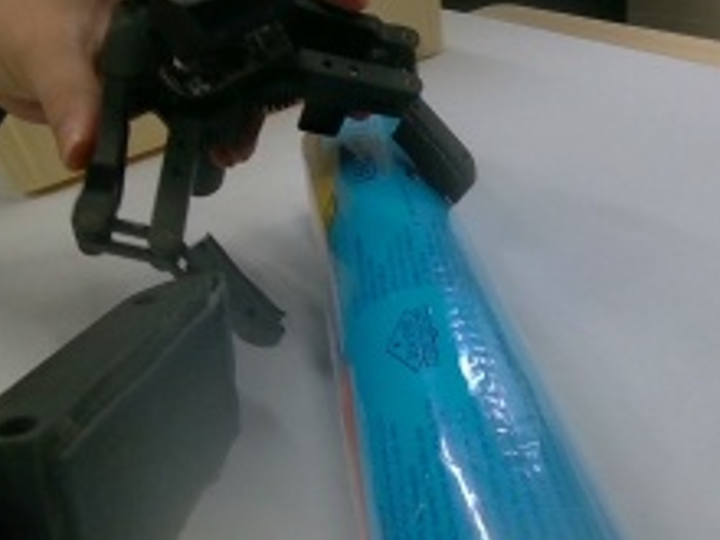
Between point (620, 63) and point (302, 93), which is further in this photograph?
point (620, 63)

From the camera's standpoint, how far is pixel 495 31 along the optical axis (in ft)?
1.945

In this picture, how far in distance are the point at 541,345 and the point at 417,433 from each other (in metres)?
0.111

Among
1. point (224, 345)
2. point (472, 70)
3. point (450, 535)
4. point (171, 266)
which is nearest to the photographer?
point (224, 345)

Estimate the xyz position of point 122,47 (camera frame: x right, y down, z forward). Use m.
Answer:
(-0.074, -0.072, 0.243)

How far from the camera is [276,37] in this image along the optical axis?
255mm

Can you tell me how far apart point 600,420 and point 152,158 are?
0.362 meters

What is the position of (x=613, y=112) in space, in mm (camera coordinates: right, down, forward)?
(154, -96, 411)

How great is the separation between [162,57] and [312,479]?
0.146 metres

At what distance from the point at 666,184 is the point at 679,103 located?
104mm

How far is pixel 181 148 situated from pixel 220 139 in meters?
0.020

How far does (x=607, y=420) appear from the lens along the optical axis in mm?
221

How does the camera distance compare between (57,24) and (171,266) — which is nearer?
(171,266)

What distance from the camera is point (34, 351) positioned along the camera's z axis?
33.4 cm

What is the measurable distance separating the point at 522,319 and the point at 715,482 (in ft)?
0.329

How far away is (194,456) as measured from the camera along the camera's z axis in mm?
86

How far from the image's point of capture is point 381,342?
0.193m

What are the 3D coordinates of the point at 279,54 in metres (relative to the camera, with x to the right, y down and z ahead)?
(-0.026, -0.075, 0.254)

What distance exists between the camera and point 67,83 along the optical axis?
25.3 centimetres

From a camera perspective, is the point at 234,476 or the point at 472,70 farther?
the point at 472,70

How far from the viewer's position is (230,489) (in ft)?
0.789

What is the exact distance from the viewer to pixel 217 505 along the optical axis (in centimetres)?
23.6

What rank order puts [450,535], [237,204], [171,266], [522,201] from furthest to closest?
[237,204]
[522,201]
[171,266]
[450,535]
